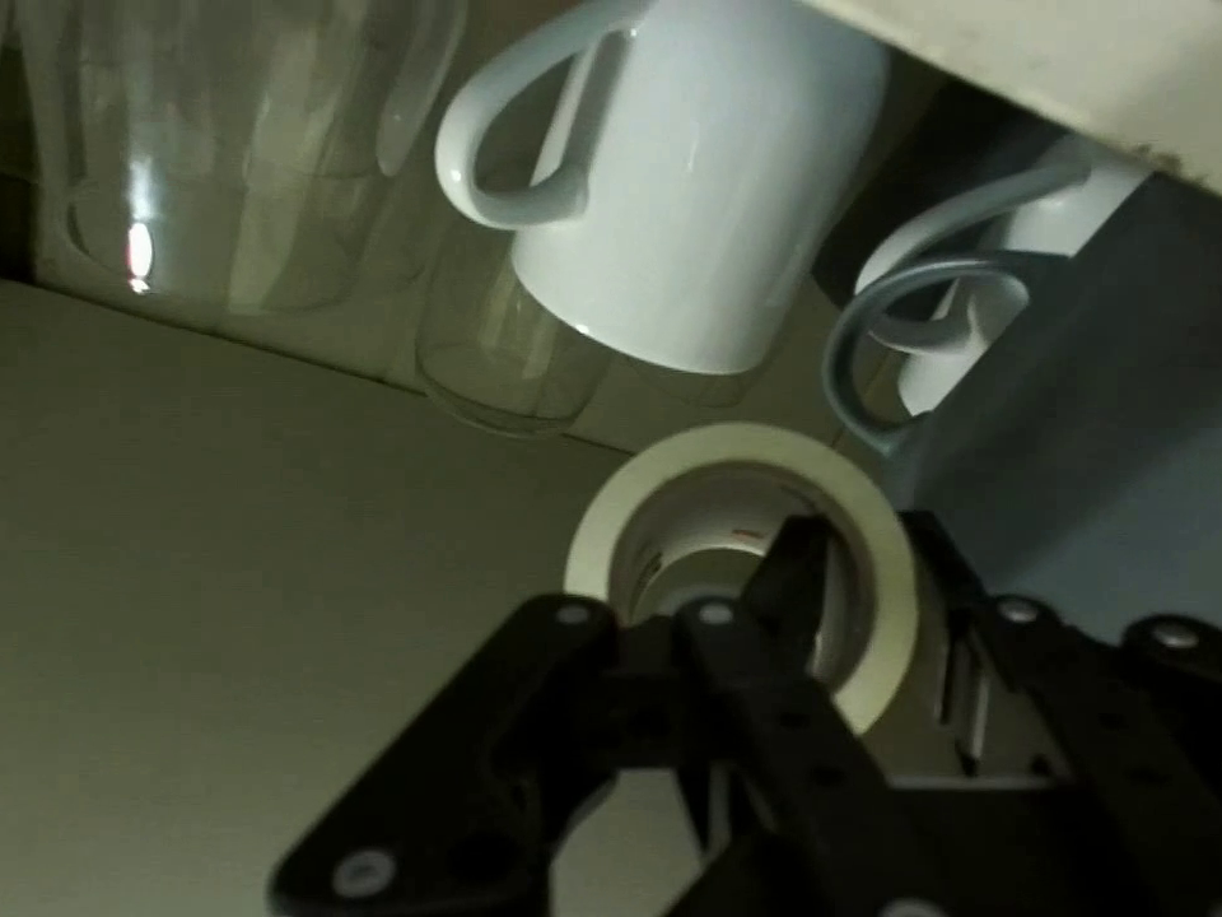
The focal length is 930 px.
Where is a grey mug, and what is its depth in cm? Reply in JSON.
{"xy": [1141, 420], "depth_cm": 18.2}
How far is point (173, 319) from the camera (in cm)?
44.7
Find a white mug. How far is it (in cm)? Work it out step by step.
Pixel: (702, 191)
Endpoints: (499, 56), (823, 241)
Apparent size = √((823 − 499)² + (241 − 56)²) = 373 px
Real size ≈ 9.6 cm
Distance = focal length × real size / apparent size = 930 × 9.6 / 373 = 23.9 cm
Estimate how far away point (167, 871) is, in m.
0.258
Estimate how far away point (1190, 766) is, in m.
0.090
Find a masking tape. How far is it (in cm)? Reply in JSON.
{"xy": [733, 447], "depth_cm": 16.8}
